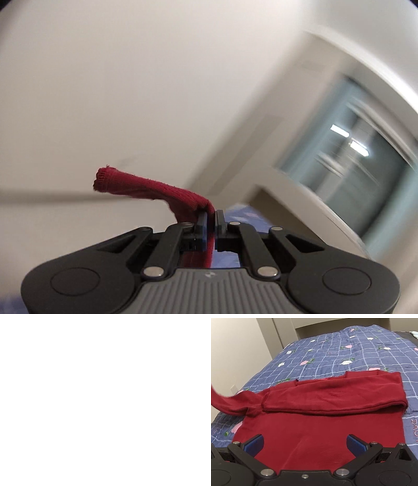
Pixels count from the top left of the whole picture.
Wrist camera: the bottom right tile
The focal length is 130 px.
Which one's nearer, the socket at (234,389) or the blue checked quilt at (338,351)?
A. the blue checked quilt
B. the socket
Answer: A
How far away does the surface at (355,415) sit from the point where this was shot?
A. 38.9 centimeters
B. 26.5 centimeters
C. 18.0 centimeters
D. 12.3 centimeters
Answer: B
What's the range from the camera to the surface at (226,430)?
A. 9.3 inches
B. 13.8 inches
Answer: B
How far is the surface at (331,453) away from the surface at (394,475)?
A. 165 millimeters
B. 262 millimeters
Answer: A
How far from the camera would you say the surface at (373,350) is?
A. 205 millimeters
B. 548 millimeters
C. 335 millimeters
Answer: B
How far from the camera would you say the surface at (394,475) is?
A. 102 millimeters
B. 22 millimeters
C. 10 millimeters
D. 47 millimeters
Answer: D
